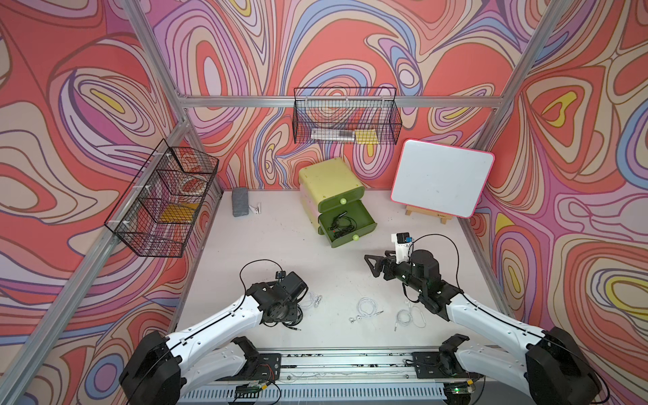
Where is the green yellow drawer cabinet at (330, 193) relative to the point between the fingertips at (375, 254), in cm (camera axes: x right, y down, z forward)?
-14.8, -21.2, 7.0
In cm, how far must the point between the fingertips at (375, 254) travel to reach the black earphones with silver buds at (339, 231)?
18.2
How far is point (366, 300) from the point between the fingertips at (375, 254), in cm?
17.6
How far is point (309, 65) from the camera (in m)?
0.839
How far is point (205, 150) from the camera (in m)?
1.072
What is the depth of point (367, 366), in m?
0.765
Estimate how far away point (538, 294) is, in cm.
78.6
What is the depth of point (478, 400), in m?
0.702
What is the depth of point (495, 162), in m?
0.959
